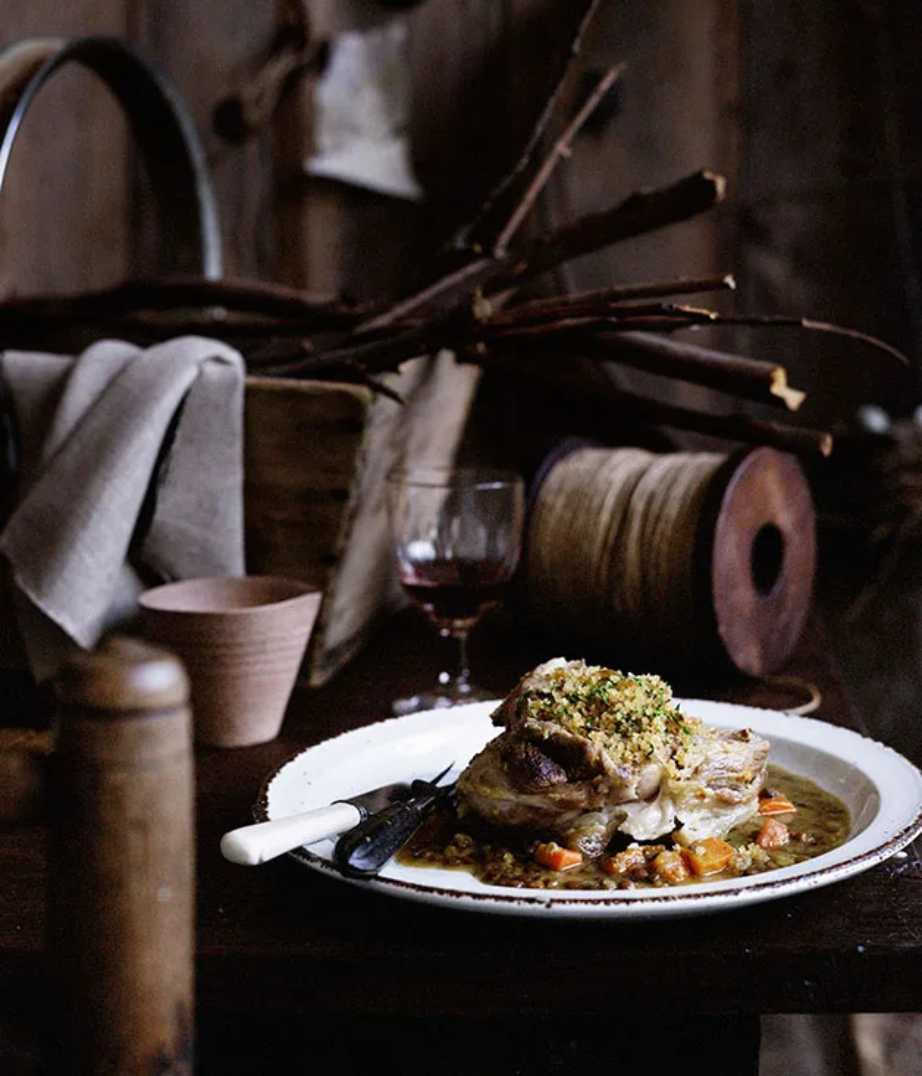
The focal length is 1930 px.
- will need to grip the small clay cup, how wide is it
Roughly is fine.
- Somewhere near 91 mm.
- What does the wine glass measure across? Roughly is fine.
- My estimate is 74 mm.
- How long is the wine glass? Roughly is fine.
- 142 mm.
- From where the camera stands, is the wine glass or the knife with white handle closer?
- It's the knife with white handle.
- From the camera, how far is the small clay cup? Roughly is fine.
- Depth: 1034 mm.
